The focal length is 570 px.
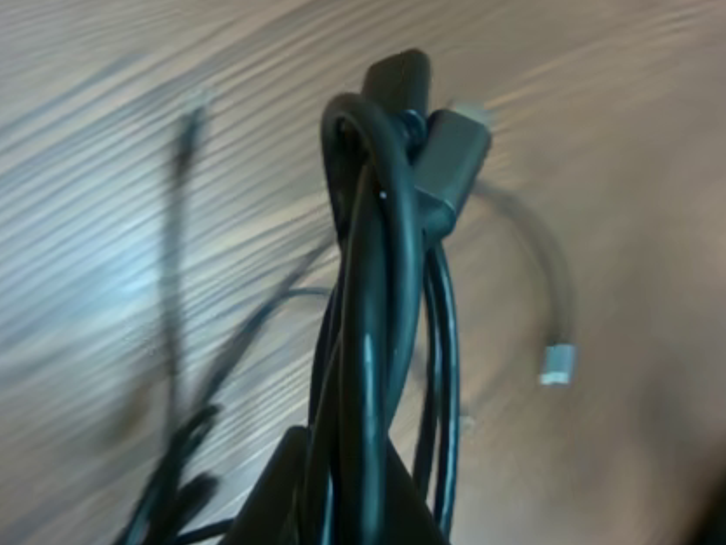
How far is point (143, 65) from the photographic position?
323 mm

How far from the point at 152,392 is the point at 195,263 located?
0.07 meters

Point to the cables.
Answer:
(380, 307)

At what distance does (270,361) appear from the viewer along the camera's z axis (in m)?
0.33

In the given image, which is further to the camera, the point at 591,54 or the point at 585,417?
the point at 591,54

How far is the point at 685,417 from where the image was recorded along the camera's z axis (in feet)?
1.52

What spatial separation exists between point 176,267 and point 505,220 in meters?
0.24

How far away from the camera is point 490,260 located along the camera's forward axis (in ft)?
1.34

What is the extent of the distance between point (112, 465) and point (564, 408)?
30.0cm

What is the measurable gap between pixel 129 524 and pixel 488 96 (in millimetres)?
371

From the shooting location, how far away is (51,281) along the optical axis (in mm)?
283

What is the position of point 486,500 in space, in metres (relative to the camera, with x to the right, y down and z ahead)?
(0.080, 0.147, 0.371)

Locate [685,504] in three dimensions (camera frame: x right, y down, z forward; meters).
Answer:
(0.249, 0.179, 0.447)

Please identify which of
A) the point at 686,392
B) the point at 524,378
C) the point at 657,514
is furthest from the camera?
the point at 686,392

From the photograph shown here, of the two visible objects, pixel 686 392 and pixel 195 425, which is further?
pixel 686 392

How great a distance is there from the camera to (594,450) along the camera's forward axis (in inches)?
16.43

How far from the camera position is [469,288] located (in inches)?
15.56

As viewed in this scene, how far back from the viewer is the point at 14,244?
10.96 inches
